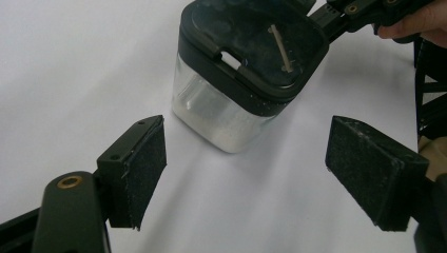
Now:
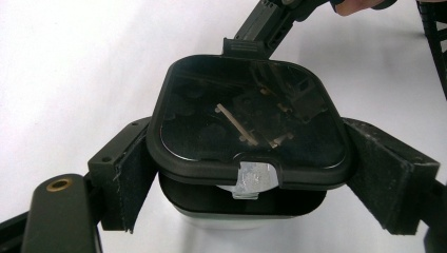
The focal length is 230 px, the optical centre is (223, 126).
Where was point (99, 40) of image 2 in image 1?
out of view
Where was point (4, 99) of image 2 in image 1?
out of view
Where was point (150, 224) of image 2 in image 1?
hidden
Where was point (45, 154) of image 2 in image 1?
[65, 42]
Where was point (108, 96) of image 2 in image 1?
[132, 15]
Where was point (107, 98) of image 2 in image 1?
[131, 16]
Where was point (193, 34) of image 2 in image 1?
out of view
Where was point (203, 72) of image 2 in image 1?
out of view
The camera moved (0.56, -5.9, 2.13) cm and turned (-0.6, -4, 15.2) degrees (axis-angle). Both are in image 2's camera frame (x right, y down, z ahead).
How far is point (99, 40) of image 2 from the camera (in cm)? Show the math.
Match in image 1: out of view, so can't triangulate
Depth ≈ 23.5 cm
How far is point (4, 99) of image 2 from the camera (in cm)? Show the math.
Match in image 1: out of view, so can't triangulate
Depth ≈ 19.7 cm
